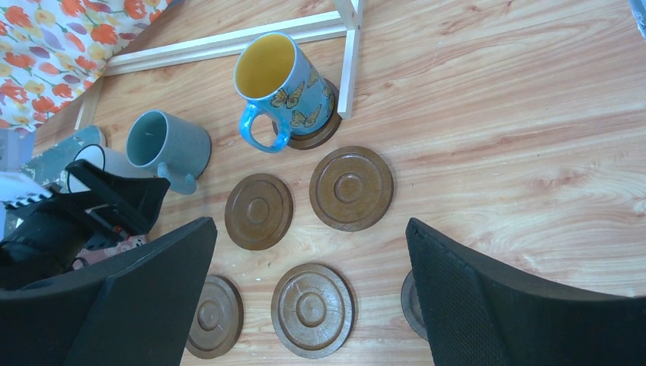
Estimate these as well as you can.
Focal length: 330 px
Is the separation between the grey-blue cup near column 169, row 142 and the tool tip below 200 mm? Yes or no?
No.
Estimate how much forward motion is left before the fingertips draw level with the coaster near column 312, row 306. Answer in a sentence.
Looking down the gripper's axis, the fingertips are behind the coaster near column 312, row 306 by 61 mm.
